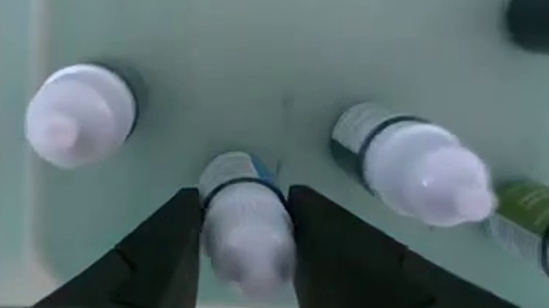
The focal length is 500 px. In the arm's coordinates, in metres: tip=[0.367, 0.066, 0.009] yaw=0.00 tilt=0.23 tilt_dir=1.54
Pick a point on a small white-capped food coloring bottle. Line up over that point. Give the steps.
Small white-capped food coloring bottle: at (243, 230)
Where the gripper would land: (248, 207)
Error right in the image ~ -0.004 m
Error up in the image ~ 0.004 m
Image right, in the arm's axes = (cos(yaw), sin(yaw)) = (cos(0.00), sin(0.00)) = (1.000, 0.000)
Image up, in the arm's axes = (-sin(yaw), cos(yaw)) = (0.000, 1.000)
Move = error right * image right + error up * image up = -0.004 * (1.000, 0.000) + 0.004 * (0.000, 1.000) = (-0.004, 0.004) m
Target = tip + move = (0.367, 0.066) + (-0.004, 0.004) = (0.363, 0.070) m
Length of the move = sqrt((-0.004)**2 + 0.004**2) = 0.006 m
Lined up before the move (within 0.02 m)? 0.006 < 0.02, so yes
